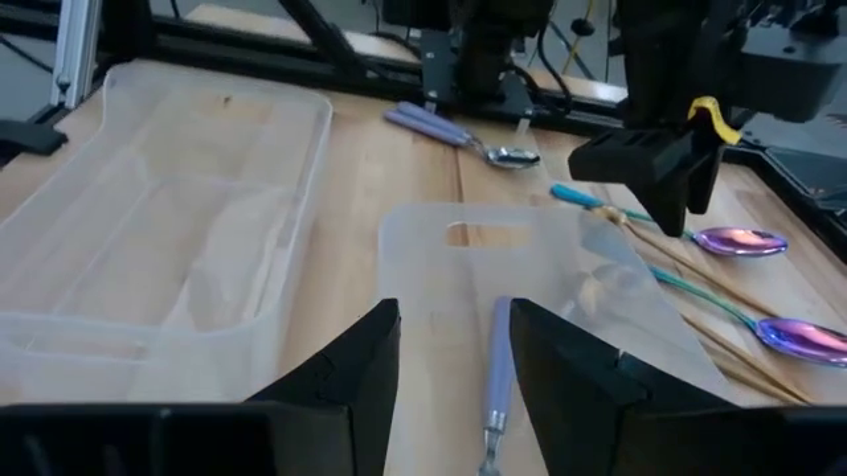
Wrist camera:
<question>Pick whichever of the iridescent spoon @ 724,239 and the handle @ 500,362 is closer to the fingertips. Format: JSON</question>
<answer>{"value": "handle"}</answer>
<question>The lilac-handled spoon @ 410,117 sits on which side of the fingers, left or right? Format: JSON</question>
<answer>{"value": "left"}</answer>
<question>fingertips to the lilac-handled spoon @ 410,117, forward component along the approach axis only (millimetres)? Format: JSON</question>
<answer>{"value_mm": 383}</answer>
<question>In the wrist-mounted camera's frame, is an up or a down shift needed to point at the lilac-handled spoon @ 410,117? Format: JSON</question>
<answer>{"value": "up"}</answer>
